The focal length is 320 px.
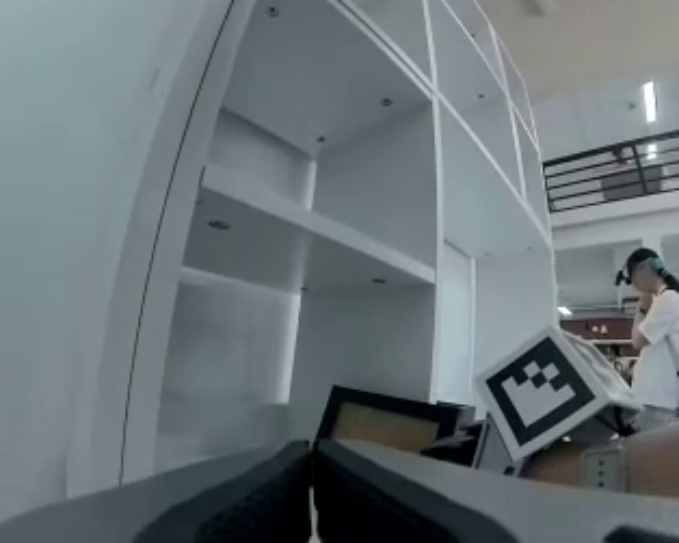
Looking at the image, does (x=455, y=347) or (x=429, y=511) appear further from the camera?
(x=455, y=347)

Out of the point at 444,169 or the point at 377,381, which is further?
the point at 444,169

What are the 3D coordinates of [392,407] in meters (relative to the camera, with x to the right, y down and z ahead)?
(0.057, 0.141, 0.324)

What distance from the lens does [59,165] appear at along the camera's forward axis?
28.2 centimetres

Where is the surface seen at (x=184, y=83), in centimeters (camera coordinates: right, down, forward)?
(-8.8, -11.1, 16.4)

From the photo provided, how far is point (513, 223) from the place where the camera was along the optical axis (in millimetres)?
760

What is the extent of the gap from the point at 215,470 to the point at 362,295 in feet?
1.09

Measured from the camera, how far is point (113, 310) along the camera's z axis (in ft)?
0.42

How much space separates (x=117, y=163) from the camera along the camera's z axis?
0.33m

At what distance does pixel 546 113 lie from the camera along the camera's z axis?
488.8 cm

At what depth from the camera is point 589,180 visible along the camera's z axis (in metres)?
4.06

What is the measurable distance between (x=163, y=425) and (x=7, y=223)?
0.29m

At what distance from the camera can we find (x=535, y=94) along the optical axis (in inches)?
185.60

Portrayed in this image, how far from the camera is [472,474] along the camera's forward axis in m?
0.08

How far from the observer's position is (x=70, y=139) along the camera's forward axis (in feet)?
0.96

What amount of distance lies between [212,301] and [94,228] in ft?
0.57

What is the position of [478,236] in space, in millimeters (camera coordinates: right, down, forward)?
(378, -95, 862)

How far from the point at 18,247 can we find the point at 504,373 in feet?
1.48

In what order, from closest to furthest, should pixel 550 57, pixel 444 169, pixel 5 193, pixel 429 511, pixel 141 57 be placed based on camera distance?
pixel 429 511
pixel 5 193
pixel 141 57
pixel 444 169
pixel 550 57

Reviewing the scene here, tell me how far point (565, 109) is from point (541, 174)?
5.44 m

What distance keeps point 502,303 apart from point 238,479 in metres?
1.01

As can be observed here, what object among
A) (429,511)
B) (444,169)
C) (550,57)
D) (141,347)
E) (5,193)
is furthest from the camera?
(550,57)

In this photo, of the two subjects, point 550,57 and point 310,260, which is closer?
point 310,260
